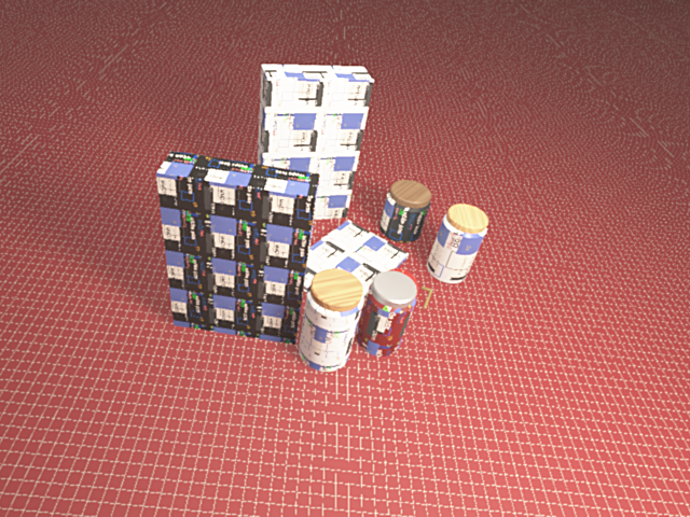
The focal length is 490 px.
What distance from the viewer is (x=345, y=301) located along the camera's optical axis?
2.122ft

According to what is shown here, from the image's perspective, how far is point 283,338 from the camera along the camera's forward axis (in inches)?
29.80

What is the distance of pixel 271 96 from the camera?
0.809 meters

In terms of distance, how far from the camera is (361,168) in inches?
47.26

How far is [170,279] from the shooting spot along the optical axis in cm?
68.7

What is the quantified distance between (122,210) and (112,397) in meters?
0.430

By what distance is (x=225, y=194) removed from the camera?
585 mm

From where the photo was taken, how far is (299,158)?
0.906 m

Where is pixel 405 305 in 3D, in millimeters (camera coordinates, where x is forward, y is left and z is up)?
(701, -86, -67)

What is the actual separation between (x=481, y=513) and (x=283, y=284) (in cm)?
38.5

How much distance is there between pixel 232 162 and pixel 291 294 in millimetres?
203

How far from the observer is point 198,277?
2.232 ft

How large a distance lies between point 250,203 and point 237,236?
0.191 ft

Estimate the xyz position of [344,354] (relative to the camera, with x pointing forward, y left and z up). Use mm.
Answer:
(720, 2, -142)

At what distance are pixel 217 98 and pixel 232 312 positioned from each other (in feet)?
2.840

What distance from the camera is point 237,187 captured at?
0.578 meters

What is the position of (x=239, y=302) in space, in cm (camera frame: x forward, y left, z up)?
(70.8, 15.5, -6.4)

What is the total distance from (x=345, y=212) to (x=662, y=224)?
77.6 cm
